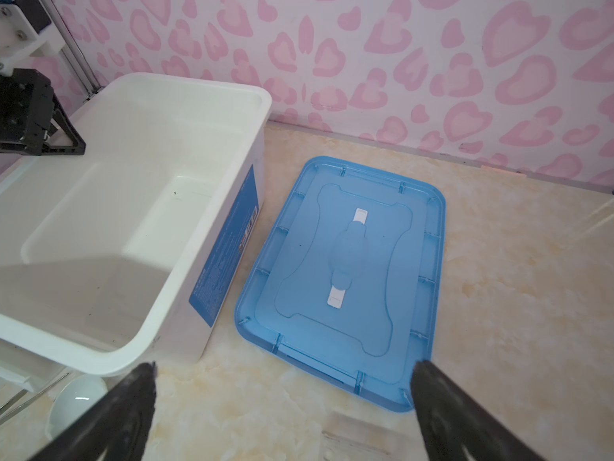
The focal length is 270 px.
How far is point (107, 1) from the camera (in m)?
0.545
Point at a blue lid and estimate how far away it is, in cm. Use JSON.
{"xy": [341, 323], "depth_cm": 34.6}
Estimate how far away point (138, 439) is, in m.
0.084
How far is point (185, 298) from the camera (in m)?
0.229
